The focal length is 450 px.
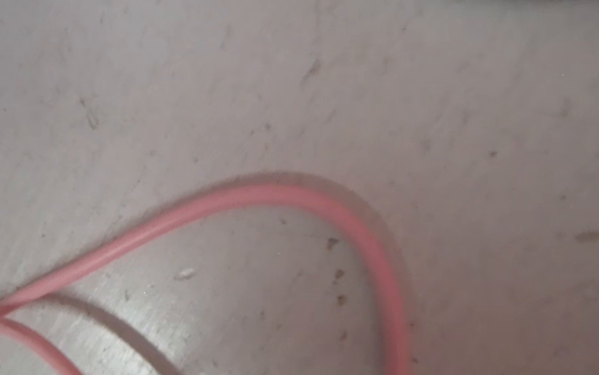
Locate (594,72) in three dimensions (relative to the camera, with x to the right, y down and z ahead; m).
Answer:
(0.047, -0.017, 0.095)

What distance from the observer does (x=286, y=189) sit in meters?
0.10

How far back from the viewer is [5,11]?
0.10 metres

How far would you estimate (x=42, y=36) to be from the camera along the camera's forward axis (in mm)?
104

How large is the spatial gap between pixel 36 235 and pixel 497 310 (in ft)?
0.35

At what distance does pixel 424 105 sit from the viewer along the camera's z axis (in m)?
0.10

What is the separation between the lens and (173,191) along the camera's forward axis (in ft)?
0.34

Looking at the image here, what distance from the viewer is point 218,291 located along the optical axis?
0.335 ft

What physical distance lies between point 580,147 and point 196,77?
72 mm

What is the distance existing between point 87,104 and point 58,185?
0.02 m

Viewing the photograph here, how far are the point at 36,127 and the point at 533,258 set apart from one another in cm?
11.2

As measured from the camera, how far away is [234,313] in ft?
0.33

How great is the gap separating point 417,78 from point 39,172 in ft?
0.29

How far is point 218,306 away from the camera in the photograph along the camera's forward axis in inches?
4.02

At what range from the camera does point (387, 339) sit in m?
0.10

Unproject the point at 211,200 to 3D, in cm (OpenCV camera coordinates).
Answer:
(-2.0, 0.3, 10.0)

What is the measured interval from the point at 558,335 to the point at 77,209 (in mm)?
104

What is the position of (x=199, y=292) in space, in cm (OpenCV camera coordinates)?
(-2.4, 2.3, 10.2)
